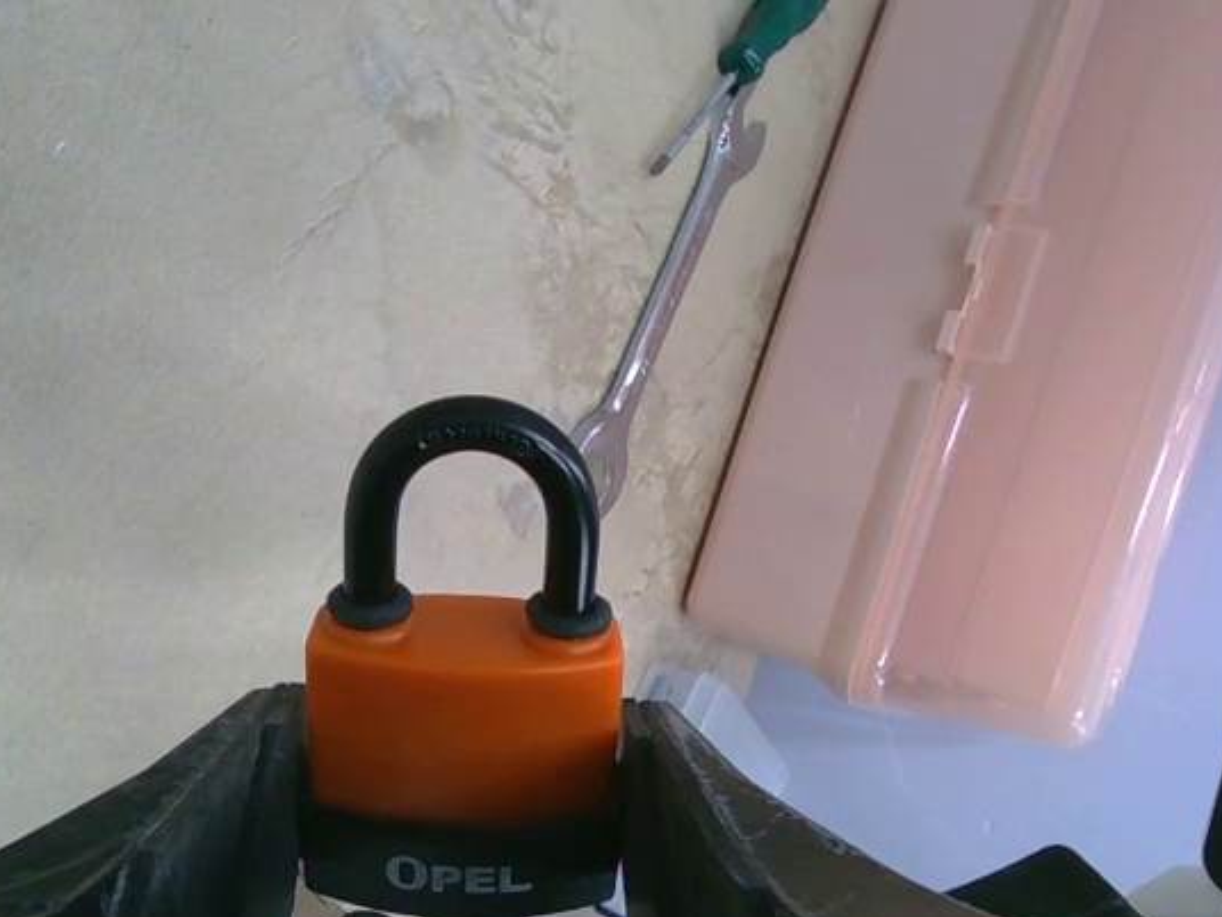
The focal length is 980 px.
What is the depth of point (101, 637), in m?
0.262
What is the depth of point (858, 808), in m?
0.695
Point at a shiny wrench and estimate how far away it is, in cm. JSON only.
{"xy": [739, 147], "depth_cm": 46.5}
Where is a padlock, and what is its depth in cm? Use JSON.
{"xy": [463, 685], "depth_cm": 12.3}
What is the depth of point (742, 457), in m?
0.552
